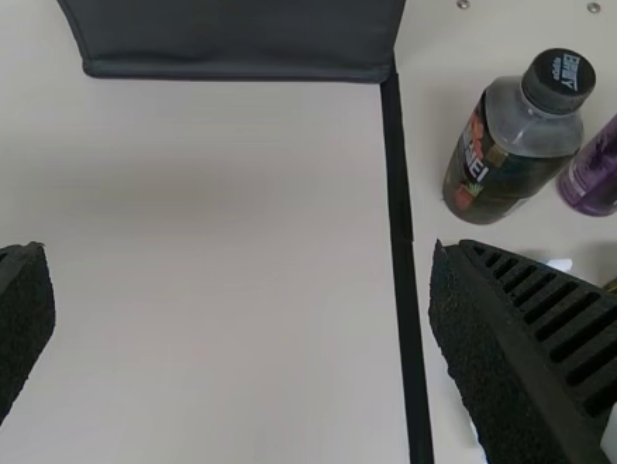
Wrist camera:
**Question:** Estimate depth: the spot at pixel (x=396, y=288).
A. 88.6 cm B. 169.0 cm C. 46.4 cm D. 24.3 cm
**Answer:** C

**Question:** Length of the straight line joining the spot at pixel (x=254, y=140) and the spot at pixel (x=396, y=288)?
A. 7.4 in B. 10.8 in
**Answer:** A

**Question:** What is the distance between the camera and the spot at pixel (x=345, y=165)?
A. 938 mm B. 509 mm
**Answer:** B

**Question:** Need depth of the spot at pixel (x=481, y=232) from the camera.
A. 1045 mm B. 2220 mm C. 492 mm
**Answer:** C

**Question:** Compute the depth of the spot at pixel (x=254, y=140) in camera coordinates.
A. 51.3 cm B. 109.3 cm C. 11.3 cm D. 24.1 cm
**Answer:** A

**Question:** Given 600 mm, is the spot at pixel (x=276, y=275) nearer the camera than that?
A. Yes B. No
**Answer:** A

